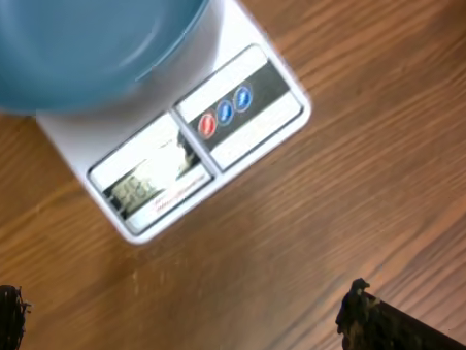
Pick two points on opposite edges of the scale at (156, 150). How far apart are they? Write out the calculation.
Physical size ≈ 15.4 cm
Edge pixels: (83, 185), (272, 48)
Apparent size = √((272 − 83)² + (185 − 48)²) = 233 px
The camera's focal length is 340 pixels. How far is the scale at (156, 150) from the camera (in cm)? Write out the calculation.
Depth = focal length × physical size / apparent size = 340 × 15.4 / 233 = 22.5 cm
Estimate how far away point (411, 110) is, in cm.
22.7
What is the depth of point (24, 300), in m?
0.252
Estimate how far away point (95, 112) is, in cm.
22.2
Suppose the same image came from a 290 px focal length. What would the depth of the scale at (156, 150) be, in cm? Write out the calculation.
Depth = focal length × physical size / apparent size = 290 × 15.4 / 233 = 19.2 cm
